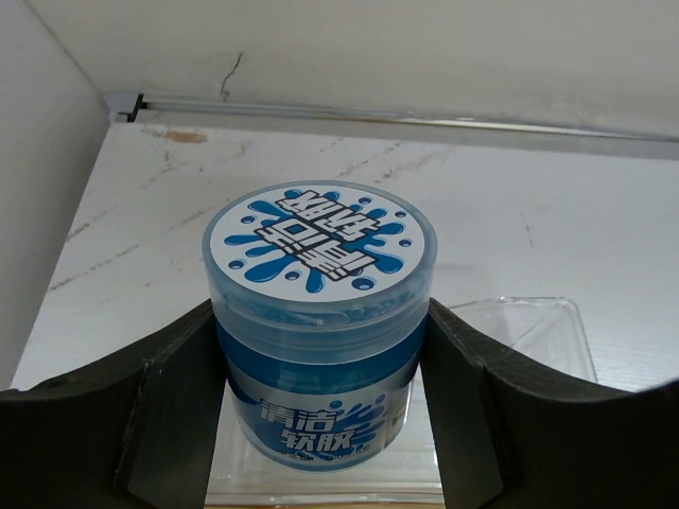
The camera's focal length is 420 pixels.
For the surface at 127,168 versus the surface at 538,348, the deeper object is the surface at 127,168.
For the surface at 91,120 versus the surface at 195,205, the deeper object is the surface at 91,120.
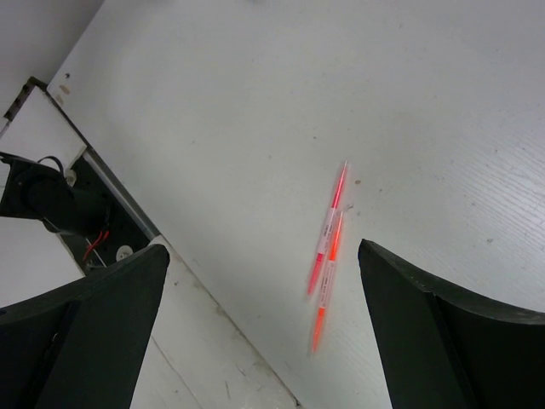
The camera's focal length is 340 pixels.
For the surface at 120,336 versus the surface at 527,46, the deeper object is the surface at 527,46.
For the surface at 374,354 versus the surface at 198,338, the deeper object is the surface at 198,338.
